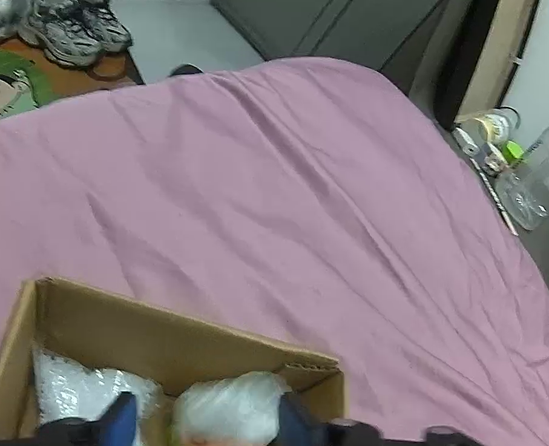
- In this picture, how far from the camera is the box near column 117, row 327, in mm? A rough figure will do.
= 192
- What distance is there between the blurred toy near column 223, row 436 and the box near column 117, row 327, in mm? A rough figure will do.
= 74
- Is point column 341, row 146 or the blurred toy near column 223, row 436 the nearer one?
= blurred toy near column 223, row 436
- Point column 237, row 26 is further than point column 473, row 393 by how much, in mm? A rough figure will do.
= 1124
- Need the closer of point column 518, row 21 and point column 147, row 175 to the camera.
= point column 147, row 175
